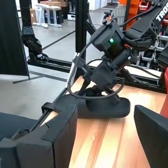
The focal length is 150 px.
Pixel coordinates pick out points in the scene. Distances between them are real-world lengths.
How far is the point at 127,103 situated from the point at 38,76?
2.016m

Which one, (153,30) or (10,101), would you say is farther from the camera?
(10,101)

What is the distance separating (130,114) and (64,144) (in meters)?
0.444

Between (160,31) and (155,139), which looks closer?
(155,139)

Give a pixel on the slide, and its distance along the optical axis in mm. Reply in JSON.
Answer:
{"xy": [101, 108], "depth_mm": 442}

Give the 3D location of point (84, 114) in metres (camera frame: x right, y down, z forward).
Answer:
(0.002, 0.089, 0.434)

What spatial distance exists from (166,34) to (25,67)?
6.284 feet

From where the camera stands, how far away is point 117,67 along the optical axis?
0.413 m

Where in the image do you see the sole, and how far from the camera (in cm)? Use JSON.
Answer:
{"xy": [120, 109], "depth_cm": 43.4}

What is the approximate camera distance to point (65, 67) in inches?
27.59

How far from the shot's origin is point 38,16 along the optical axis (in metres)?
4.476

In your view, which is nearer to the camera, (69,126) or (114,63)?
(69,126)

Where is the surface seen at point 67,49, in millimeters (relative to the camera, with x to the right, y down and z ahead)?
(-331, -691, 3101)

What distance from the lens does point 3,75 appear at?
7.506ft

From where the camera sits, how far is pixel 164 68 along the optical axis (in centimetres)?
52.8

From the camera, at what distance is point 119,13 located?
2.466 m

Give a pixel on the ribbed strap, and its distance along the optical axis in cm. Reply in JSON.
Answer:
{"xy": [81, 105], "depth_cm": 44.2}

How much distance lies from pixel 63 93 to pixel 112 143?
26.3cm

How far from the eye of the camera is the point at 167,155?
0.219ft

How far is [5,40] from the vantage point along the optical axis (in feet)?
6.302
